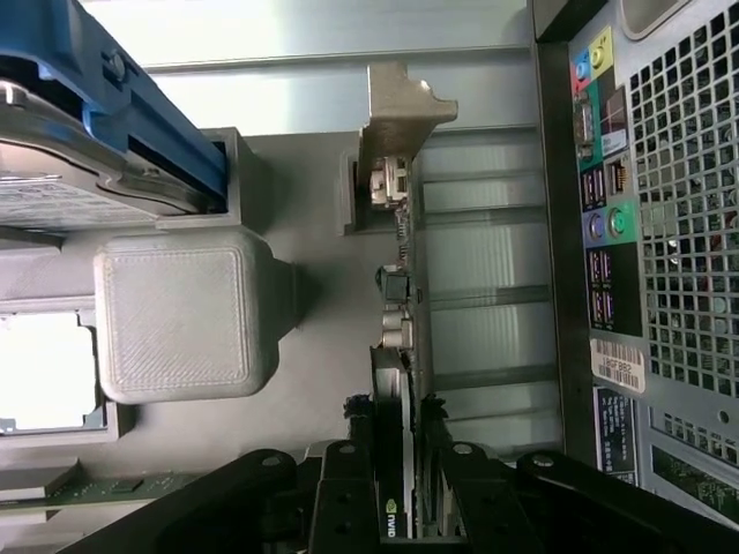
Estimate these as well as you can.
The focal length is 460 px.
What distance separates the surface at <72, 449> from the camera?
Roughly 8.1 inches.
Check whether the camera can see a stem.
No
